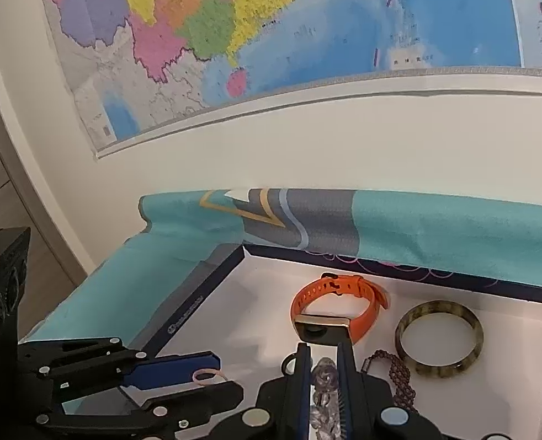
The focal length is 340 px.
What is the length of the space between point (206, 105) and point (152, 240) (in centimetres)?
24.0

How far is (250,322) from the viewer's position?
11.11 inches

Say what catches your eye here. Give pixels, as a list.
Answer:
- clear crystal bead bracelet (326, 404)

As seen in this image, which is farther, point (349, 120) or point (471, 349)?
point (349, 120)

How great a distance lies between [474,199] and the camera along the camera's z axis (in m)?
0.252

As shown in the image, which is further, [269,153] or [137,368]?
[269,153]

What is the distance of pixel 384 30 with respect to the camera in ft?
0.761

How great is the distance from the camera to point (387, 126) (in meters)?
0.280

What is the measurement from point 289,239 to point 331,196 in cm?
8.9

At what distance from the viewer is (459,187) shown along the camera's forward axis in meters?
0.263

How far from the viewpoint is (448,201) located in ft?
0.870

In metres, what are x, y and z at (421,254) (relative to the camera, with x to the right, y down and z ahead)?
(0.140, 0.030, 0.293)

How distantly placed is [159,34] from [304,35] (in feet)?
0.716

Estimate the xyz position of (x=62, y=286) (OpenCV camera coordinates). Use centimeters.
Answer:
(-93.8, 25.1, 127.6)

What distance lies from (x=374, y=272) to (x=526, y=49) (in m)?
0.214

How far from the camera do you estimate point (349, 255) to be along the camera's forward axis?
34.9 centimetres

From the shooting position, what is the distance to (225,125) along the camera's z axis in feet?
1.330
